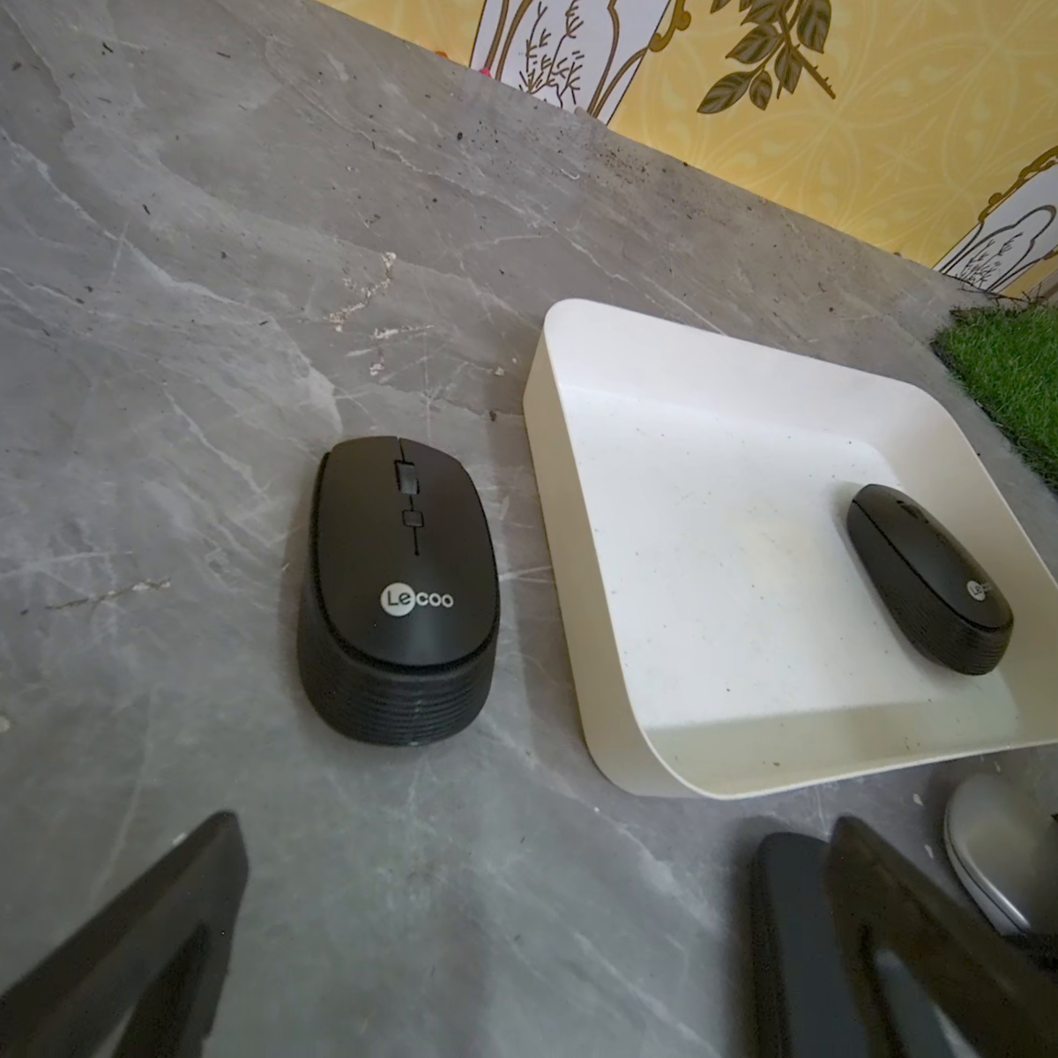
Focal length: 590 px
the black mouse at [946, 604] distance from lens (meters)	0.276
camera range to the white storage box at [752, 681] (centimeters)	24.3
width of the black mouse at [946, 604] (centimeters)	4.8
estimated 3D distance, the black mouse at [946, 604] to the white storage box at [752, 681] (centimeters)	11.1
